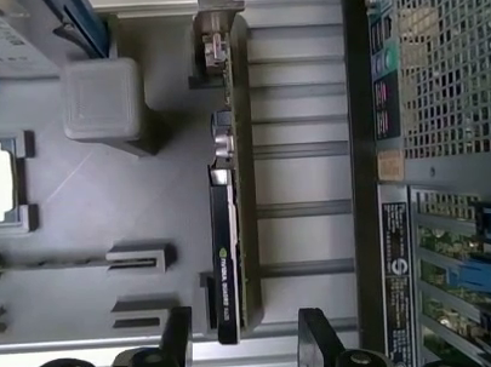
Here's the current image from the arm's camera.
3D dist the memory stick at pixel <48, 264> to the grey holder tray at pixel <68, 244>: 17 millimetres
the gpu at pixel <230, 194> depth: 236 millimetres
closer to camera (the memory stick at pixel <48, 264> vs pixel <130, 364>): Pixel <130, 364>
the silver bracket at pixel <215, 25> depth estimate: 215 millimetres
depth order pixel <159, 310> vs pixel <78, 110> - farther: Pixel <159, 310>
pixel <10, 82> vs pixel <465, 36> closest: Pixel <465, 36>
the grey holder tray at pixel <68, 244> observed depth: 301 millimetres
